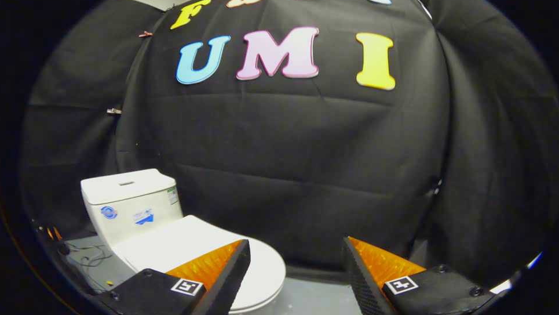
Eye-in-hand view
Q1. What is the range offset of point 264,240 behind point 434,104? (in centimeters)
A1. 24.6

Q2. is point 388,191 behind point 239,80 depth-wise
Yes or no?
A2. No

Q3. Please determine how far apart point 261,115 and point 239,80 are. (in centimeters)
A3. 22.9

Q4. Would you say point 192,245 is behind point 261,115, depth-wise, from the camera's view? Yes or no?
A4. No

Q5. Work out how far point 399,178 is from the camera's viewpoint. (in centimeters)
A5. 66.0

